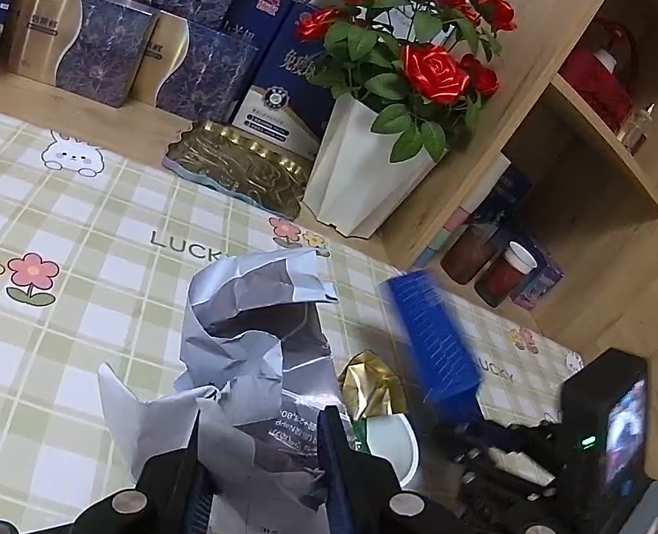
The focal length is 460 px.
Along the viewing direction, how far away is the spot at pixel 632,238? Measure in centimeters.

~75.1 cm

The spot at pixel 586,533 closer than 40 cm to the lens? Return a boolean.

true

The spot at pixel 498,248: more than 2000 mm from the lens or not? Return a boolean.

false

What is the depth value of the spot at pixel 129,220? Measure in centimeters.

~40.2 cm

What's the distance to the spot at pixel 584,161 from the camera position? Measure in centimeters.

~90.4 cm

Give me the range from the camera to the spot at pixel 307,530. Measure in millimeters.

~111 mm

